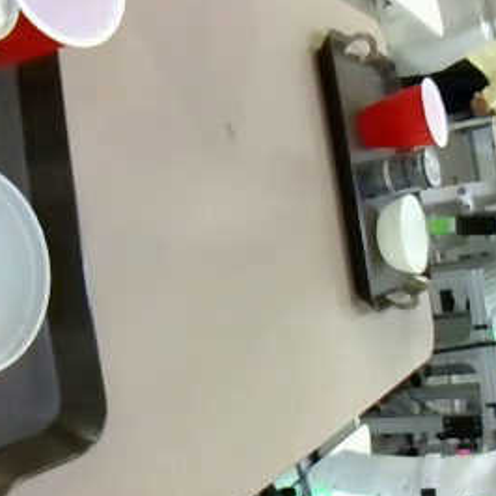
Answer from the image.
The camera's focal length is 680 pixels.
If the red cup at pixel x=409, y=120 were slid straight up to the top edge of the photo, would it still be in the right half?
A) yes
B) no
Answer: A) yes
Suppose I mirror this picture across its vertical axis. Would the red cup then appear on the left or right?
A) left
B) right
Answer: A) left
